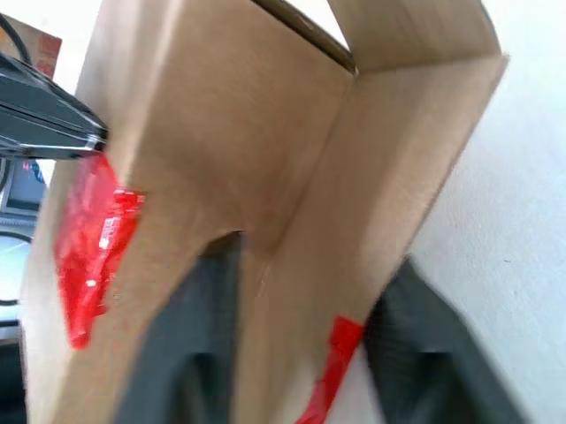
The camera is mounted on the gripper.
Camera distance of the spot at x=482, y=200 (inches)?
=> The depth is 3.4 inches.
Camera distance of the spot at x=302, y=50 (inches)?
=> The depth is 3.5 inches.
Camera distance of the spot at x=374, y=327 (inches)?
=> The depth is 2.5 inches.
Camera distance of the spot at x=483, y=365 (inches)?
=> The depth is 2.4 inches.
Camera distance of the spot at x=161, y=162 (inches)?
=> The depth is 3.2 inches.
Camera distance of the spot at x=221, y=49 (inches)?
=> The depth is 3.0 inches.
